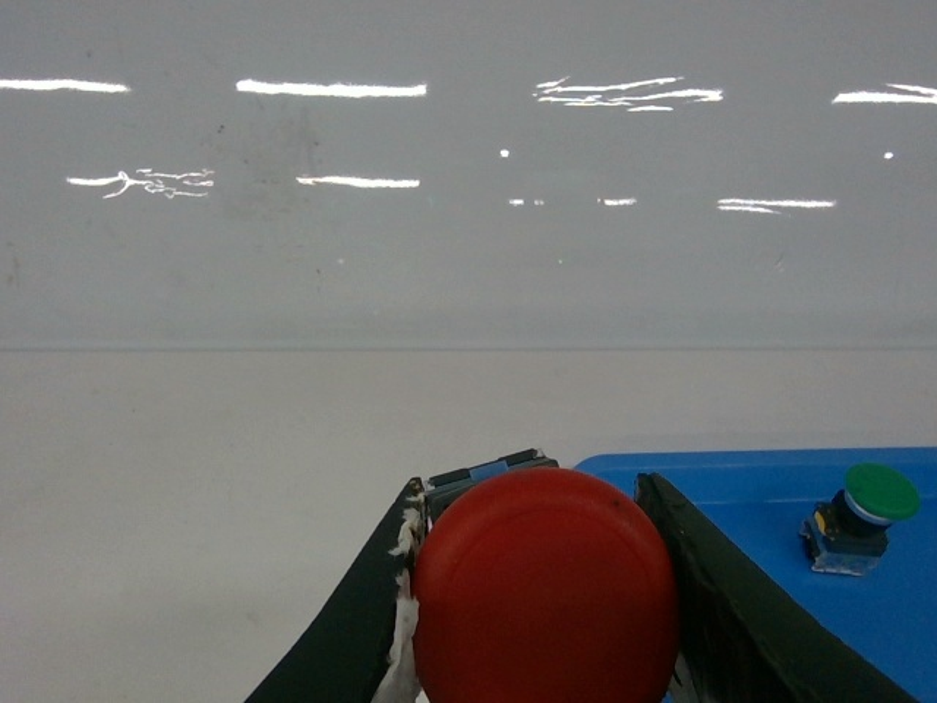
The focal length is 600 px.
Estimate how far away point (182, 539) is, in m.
0.39
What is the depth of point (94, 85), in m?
0.46
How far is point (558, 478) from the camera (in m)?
0.08
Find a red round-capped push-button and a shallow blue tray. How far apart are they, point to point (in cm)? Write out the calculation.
Red round-capped push-button: pixel (545, 589), depth ≈ 7.8 cm
Shallow blue tray: pixel (756, 494), depth ≈ 41.0 cm
Difference in the image plane ≈ 19.0 cm
Depth difference = 41.0 - 7.8 = 33.2 cm
Straight-line distance = sqrt(difference in the image plane^2 + depth difference^2) = sqrt(19.0^2 + 33.2^2) = 38.3 cm
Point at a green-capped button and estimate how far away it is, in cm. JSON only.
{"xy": [876, 486], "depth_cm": 33.6}
